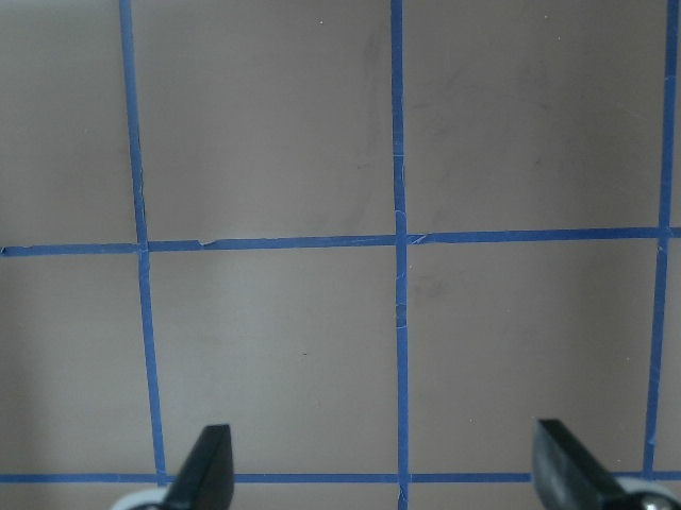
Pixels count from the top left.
How far do the fingertips need to slide left or right to match up with the blue tape lines located at (399, 239)?
Answer: Right by 4.0 centimeters
What forward distance along the gripper's pointing direction separates the fingertips from the blue tape lines located at (399, 239)?
Answer: 30.4 centimeters
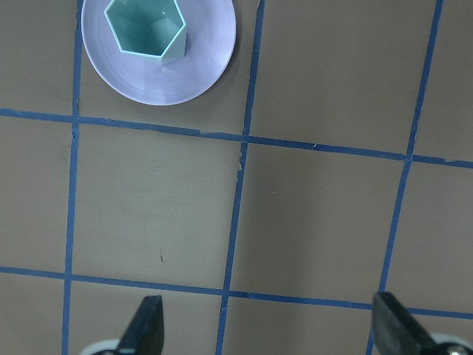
How far do the fingertips need to slide left or right to match up with the plate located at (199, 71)?
Answer: Left by 6.8 centimeters
What forward distance along the gripper's pointing direction separates the fingertips from the plate?
Answer: 33.1 centimeters
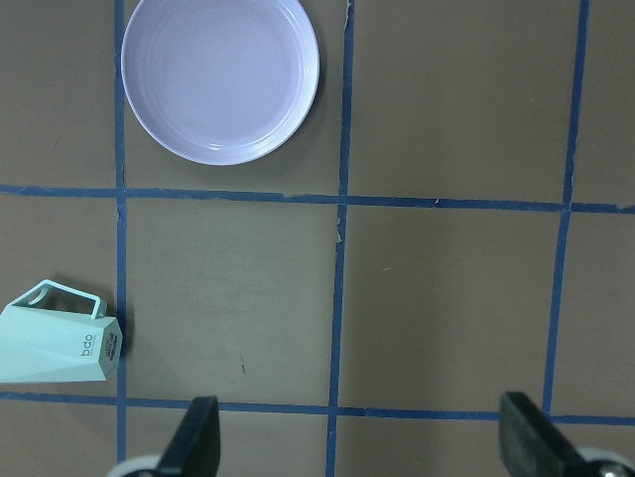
How far do the fingertips need to slide left or right to match up with the cup located at (55, 348)?
Answer: Left by 27.5 centimeters
What forward distance along the gripper's pointing direction separates the fingertips from the cup located at (55, 348)?
Answer: 28.2 centimeters
